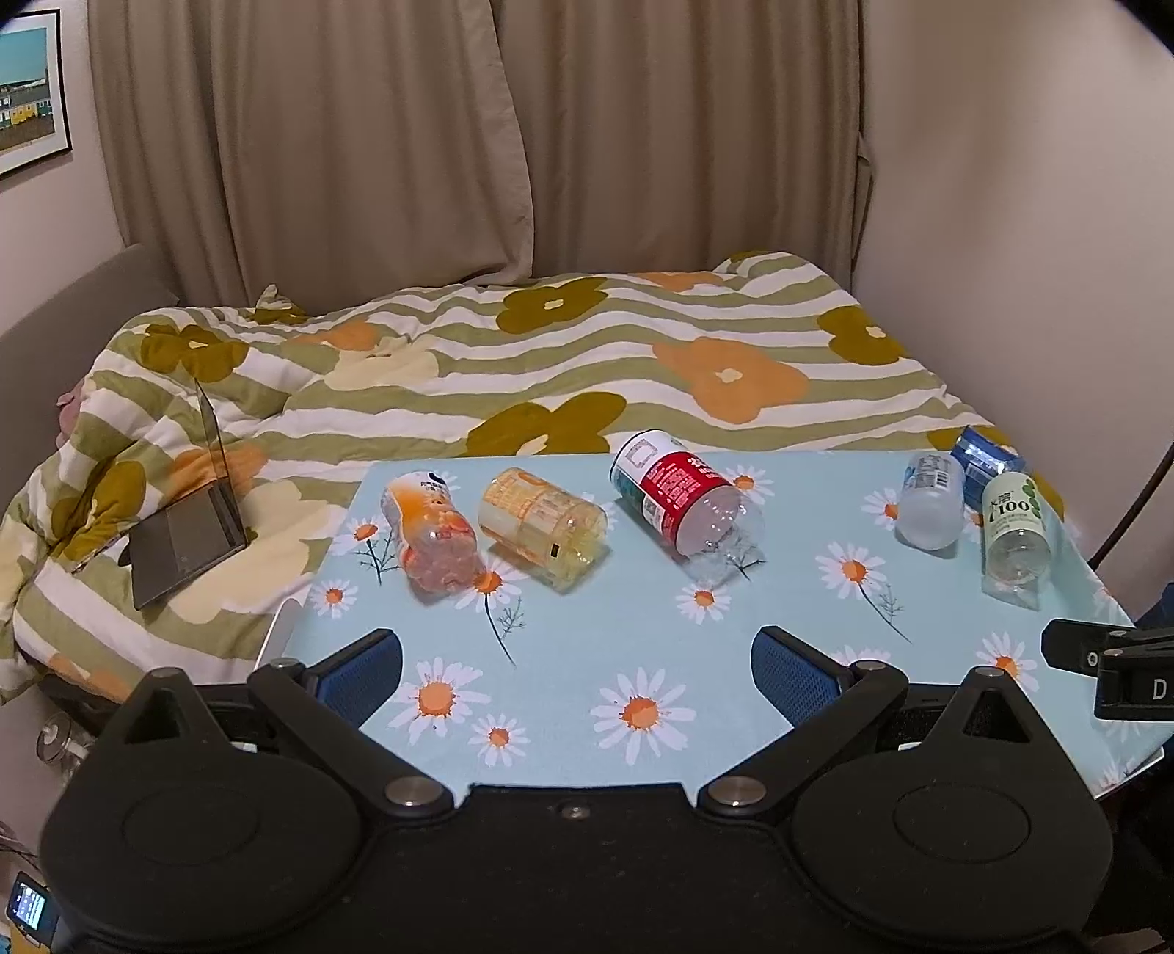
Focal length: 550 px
Prompt: If every pixel's x is replaced by image width minus x, does the open laptop then sit to the right or left of the white cup at column 930, row 503?
Response: right

Prompt: If you rotated the image a full 360 degrees, which side of the open laptop would the white cup at column 930, row 503 be on, left or right?
Response: right

Prompt: Seen from the camera, in which direction would pushing the green-label cup at column 1017, row 533 sideways never bring it nearer to the yellow cup at column 542, row 525: left or right?
Response: right

Prompt: Starting above the blue cup at column 987, row 459, does the gripper need to move left in the image to reach the red-label cup at column 687, row 500?
Response: yes

Prompt: Does the green-label cup at column 1017, row 533 fall short of being as close to the camera as the open laptop?
Response: no

Prompt: Would a stick that only spans the distance from the camera to the open laptop be long enough to touch the red-label cup at column 687, row 500 from the camera?
Response: yes

